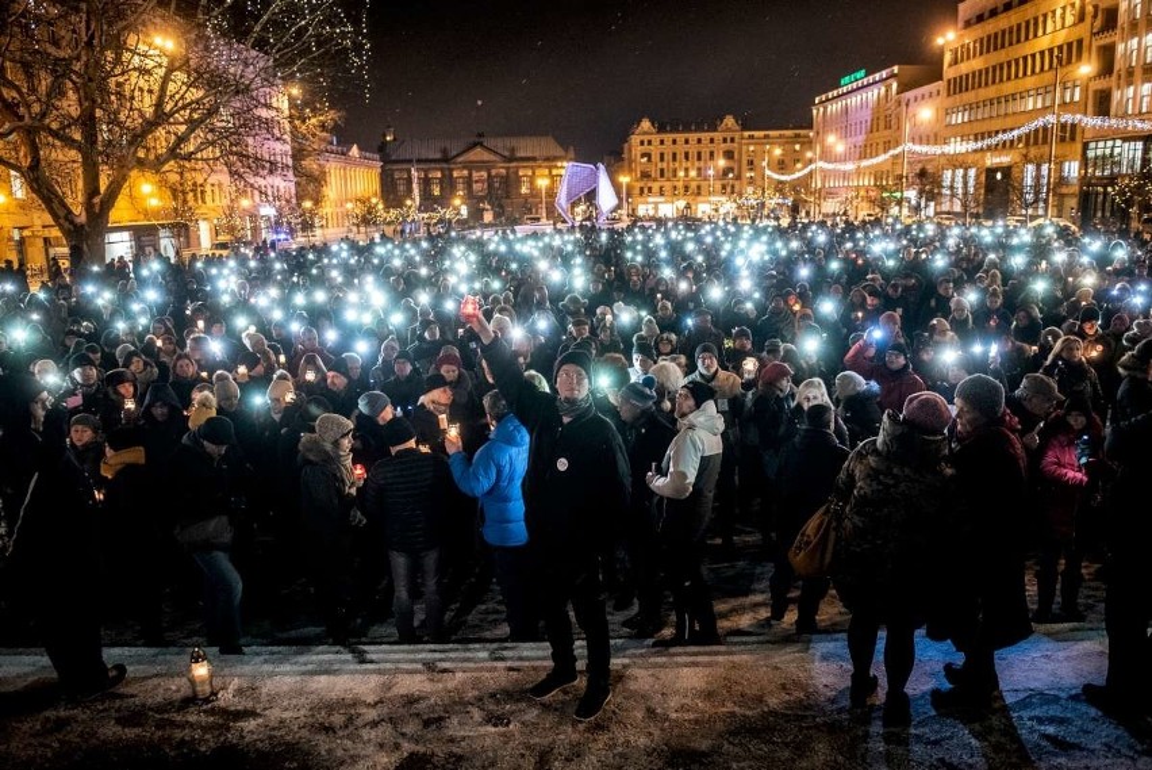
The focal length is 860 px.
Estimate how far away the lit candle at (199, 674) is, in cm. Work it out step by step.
Endpoints: (198, 647), (202, 701)
Actual size ≈ 29.5 cm
Size in pixels = sqrt((202 - 198)^2 + (701 - 647)^2) = 54 px
Distance = focal length * actual size / size in pixels = 860 * 29.5 / 54 = 469.8 cm
